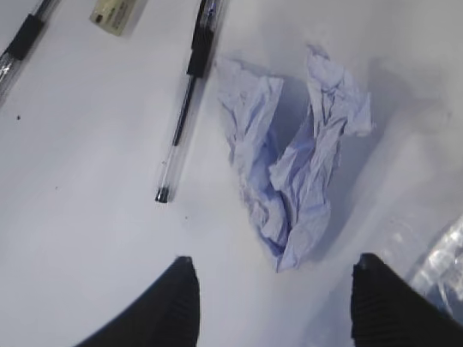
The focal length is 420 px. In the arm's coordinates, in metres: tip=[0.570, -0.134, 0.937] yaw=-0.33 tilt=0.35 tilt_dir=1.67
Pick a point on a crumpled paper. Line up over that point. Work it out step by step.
Crumpled paper: pixel (291, 174)
Where the gripper would land: (297, 204)
Gap right in the image ≈ -0.002 m
Gap up in the image ≈ 0.016 m
Image right, in the arm's axes = (cos(yaw), sin(yaw)) = (cos(-0.33), sin(-0.33)) = (0.946, -0.324)
Image up, in the arm's axes = (-sin(yaw), cos(yaw)) = (0.324, 0.946)
Move = gap right × image right + gap up × image up = -0.002 × (0.946, -0.324) + 0.016 × (0.324, 0.946) = (0.003, 0.016) m
Goal = tip + move = (0.570, -0.134) + (0.003, 0.016) = (0.573, -0.118) m
Distance to move = √(0.003² + 0.016²) = 0.016 m
Lined up before the move (within 0.02 m)? 0.016 < 0.02, so yes
